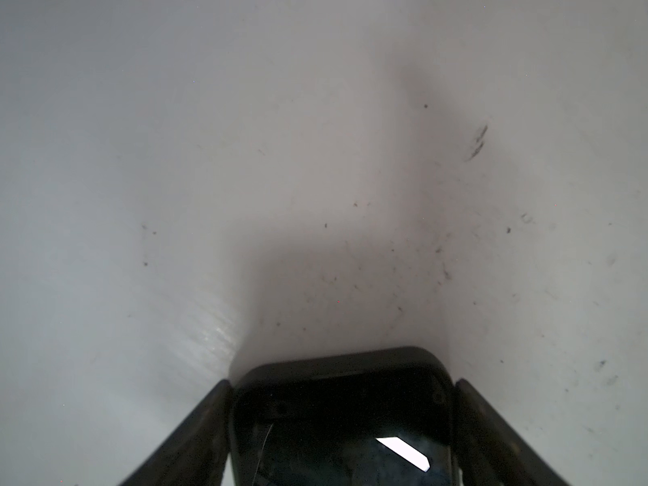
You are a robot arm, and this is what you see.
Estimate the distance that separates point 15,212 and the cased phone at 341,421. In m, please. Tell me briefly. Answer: Approximately 0.108 meters.
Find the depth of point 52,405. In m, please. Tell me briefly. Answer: Maybe 0.091 meters.
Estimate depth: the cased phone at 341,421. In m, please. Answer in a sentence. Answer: That's 0.082 meters.
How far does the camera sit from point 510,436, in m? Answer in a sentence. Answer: I'd estimate 0.066 meters.
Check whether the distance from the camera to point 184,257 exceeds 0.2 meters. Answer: nope
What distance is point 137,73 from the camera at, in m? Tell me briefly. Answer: 0.076 meters or so.
